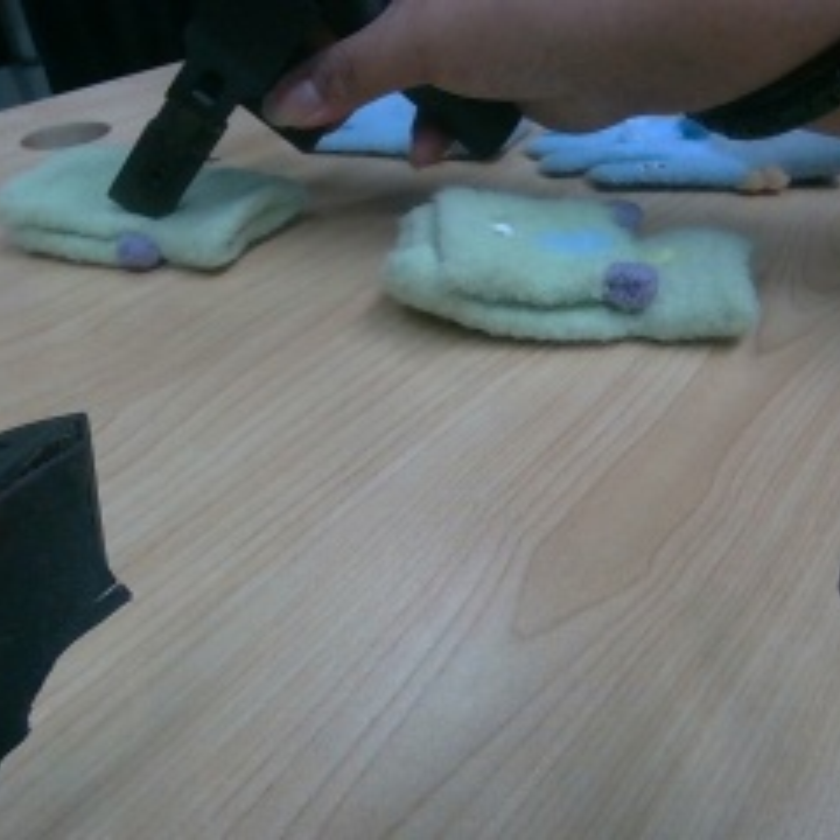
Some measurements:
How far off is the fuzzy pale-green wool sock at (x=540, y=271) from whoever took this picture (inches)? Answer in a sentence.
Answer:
The distance from the camera to the fuzzy pale-green wool sock at (x=540, y=271) is 8.9 in.
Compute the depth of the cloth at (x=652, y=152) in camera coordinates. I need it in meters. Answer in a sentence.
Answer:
The range from the camera to the cloth at (x=652, y=152) is 0.334 m.
